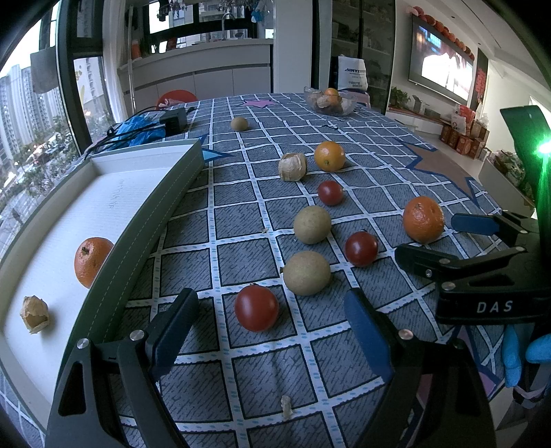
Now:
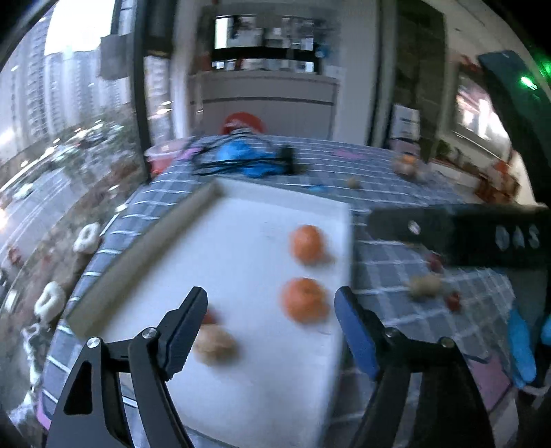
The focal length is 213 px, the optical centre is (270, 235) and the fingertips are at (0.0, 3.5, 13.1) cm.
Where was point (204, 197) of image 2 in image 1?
[80, 180]
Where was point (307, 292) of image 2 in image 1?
[83, 253]
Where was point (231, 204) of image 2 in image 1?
[102, 180]
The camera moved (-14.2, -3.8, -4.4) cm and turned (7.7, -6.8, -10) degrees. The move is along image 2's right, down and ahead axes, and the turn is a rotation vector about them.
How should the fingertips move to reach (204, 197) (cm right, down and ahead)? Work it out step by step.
In image 1: (80, 180)
Lens distortion: too large to triangulate
Depth by eye ~ 30.0 cm
Right of the camera ~ -9.8 cm
Down from the camera ~ -5.6 cm
From the fingertips = (right, down, depth) - fingertips = (-9.8, -5.6, 30.0) - (0.0, 3.5, 13.1) = (-9.8, -9.1, 16.9) cm
Is that point where the fingertips would close? no
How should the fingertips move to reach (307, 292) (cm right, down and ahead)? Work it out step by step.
In image 1: (83, 253)
Lens distortion: too large to triangulate
Depth by eye ~ 15.8 cm
Right of the camera ~ 2.8 cm
Down from the camera ~ 4.4 cm
From the fingertips = (right, down, depth) - fingertips = (2.8, 4.4, 15.8) - (0.0, 3.5, 13.1) = (2.8, 0.9, 2.7) cm
Is that point where the fingertips would close? no
